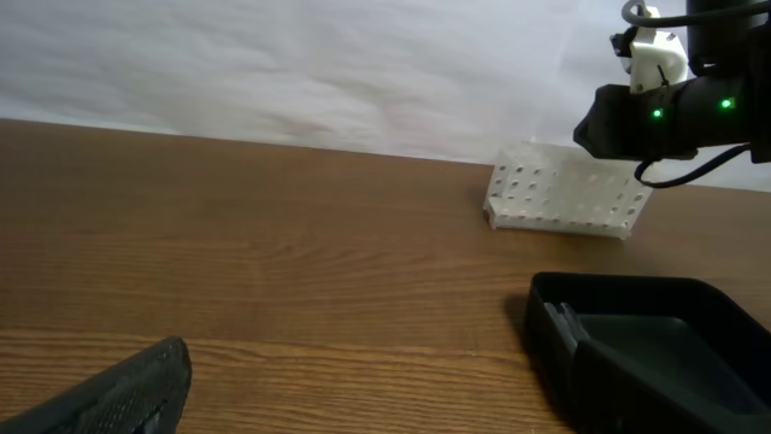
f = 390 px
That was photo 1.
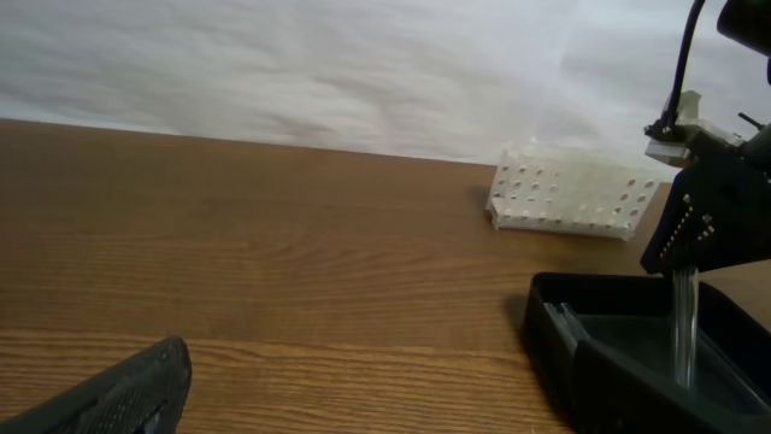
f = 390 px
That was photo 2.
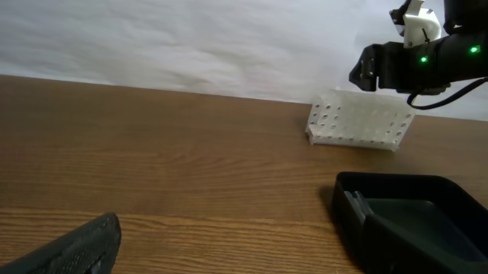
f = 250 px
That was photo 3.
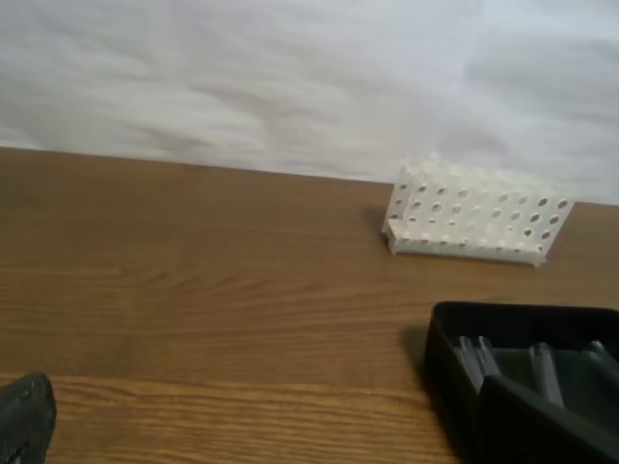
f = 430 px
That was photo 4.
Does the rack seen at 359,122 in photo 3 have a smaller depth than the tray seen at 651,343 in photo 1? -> No
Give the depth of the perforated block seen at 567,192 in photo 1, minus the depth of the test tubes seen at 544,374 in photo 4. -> 5.0 inches
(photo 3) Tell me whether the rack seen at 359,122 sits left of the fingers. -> No
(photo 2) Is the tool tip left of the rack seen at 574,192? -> Yes
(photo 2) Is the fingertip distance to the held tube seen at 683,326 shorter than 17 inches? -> Yes
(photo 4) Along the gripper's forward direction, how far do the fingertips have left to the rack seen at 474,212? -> 14.4 inches
